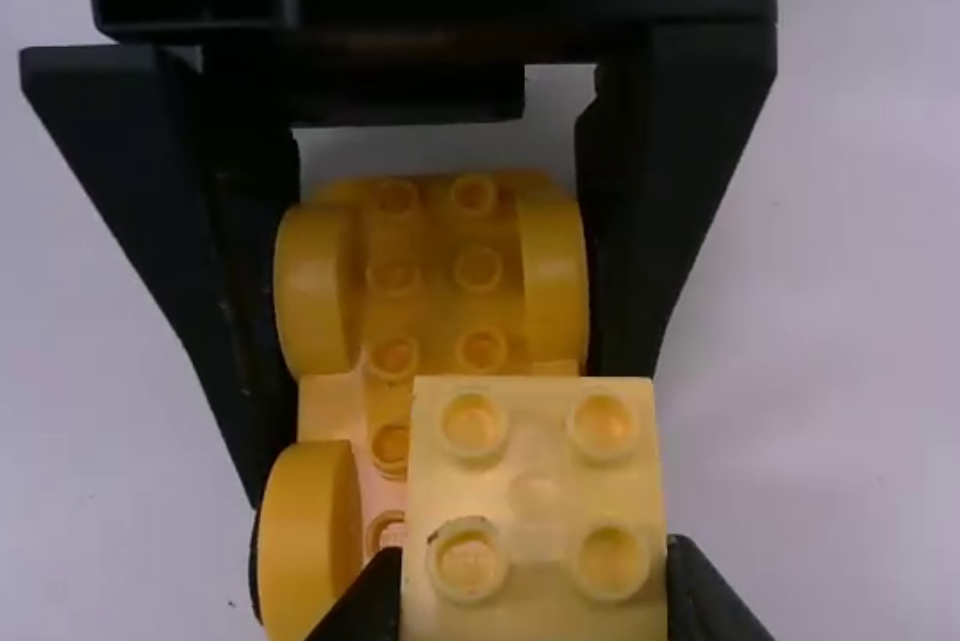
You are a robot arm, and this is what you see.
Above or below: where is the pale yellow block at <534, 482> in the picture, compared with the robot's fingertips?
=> above
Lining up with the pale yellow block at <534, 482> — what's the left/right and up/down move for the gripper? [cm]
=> 0.0 centimetres to the right / 1.6 centimetres up
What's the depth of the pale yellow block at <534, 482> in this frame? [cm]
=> 9.0 centimetres
